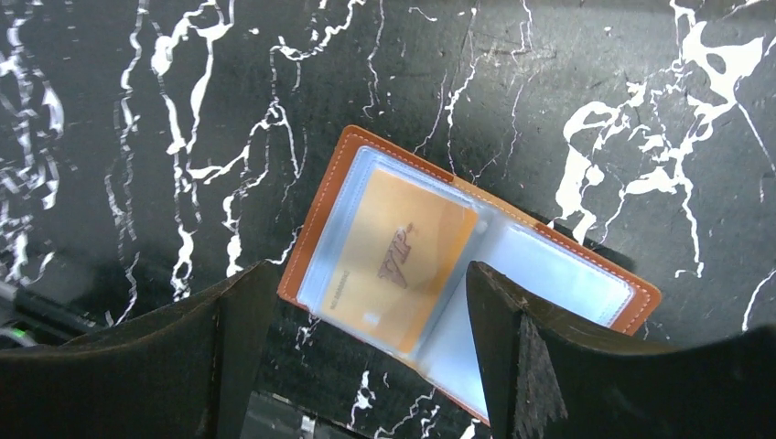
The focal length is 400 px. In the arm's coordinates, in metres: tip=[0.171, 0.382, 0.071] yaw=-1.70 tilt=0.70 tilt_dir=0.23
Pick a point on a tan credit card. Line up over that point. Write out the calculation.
Tan credit card: at (411, 229)
Where the gripper would land: (399, 237)
Offset right in the picture ≈ 0.005 m
Offset up in the picture ≈ 0.005 m
Picture right, in the arm's axes = (cos(yaw), sin(yaw)) = (cos(-1.70), sin(-1.70)) = (-0.129, -0.992)
Picture up, in the arm's axes = (-sin(yaw), cos(yaw)) = (0.992, -0.129)
Move = offset right * picture right + offset up * picture up = 0.005 * (-0.129, -0.992) + 0.005 * (0.992, -0.129) = (0.004, -0.006) m
Goal = tip + move = (0.171, 0.382) + (0.004, -0.006) = (0.175, 0.376) m
Distance to move = sqrt(0.004^2 + (-0.006)^2) = 0.007 m
Lined up before the move (within 0.02 m)? 0.007 < 0.02, so yes
